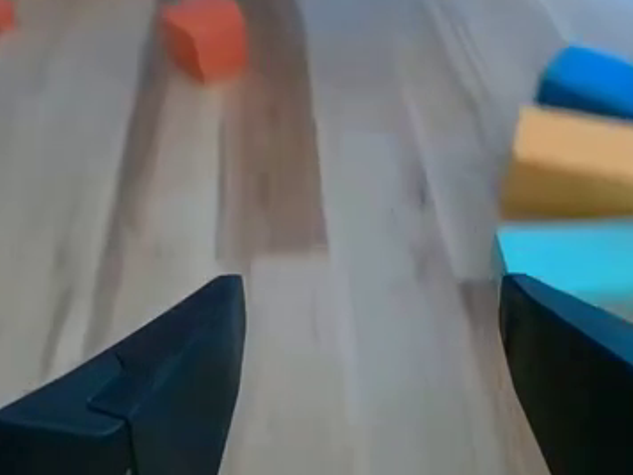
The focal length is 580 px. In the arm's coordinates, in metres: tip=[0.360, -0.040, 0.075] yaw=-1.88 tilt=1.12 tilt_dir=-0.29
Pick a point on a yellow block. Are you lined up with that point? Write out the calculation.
Yellow block: at (594, 164)
Going straight down, the gripper lands at: (371, 457)
Gap right in the picture ≈ 0.084 m
Gap up in the picture ≈ 0.087 m
Picture right, in the arm's axes = (cos(yaw), sin(yaw)) = (cos(-1.88), sin(-1.88)) = (-0.304, -0.953)
Picture up, in the arm's axes = (-sin(yaw), cos(yaw)) = (0.953, -0.304)
Move = gap right × picture right + gap up × picture up = 0.084 × (-0.304, -0.953) + 0.087 × (0.953, -0.304) = (0.057, -0.106) m
Goal = tip + move = (0.360, -0.040) + (0.057, -0.106) = (0.417, -0.146) m
Length of the move = √(0.057² + (-0.106)²) = 0.120 m
Lined up (within 0.02 m)? 0.120 ≥ 0.02, so no
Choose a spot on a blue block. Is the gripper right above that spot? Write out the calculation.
Blue block: at (594, 84)
Going straight down, the gripper lands at: (371, 457)
Gap right in the picture ≈ 0.097 m
Gap up in the picture ≈ 0.131 m
Picture right, in the arm's axes = (cos(yaw), sin(yaw)) = (cos(-1.88), sin(-1.88)) = (-0.304, -0.953)
Picture up, in the arm's axes = (-sin(yaw), cos(yaw)) = (0.953, -0.304)
Move = gap right × picture right + gap up × picture up = 0.097 × (-0.304, -0.953) + 0.131 × (0.953, -0.304) = (0.095, -0.132) m
Goal = tip + move = (0.360, -0.040) + (0.095, -0.132) = (0.455, -0.172) m
Length of the move = √(0.095² + (-0.132)²) = 0.163 m
Lined up (within 0.02 m)? 0.163 ≥ 0.02, so no
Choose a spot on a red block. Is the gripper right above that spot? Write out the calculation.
Red block: at (203, 22)
Going straight down, the gripper lands at: (371, 457)
Gap right in the picture ≈ -0.069 m
Gap up in the picture ≈ 0.188 m
Picture right, in the arm's axes = (cos(yaw), sin(yaw)) = (cos(-1.88), sin(-1.88)) = (-0.304, -0.953)
Picture up, in the arm's axes = (-sin(yaw), cos(yaw)) = (0.953, -0.304)
Move = gap right × picture right + gap up × picture up = -0.069 × (-0.304, -0.953) + 0.188 × (0.953, -0.304) = (0.200, 0.009) m
Goal = tip + move = (0.360, -0.040) + (0.200, 0.009) = (0.560, -0.031) m
Length of the move = √(0.200² + 0.009²) = 0.200 m
Lined up (within 0.02 m)? 0.200 ≥ 0.02, so no
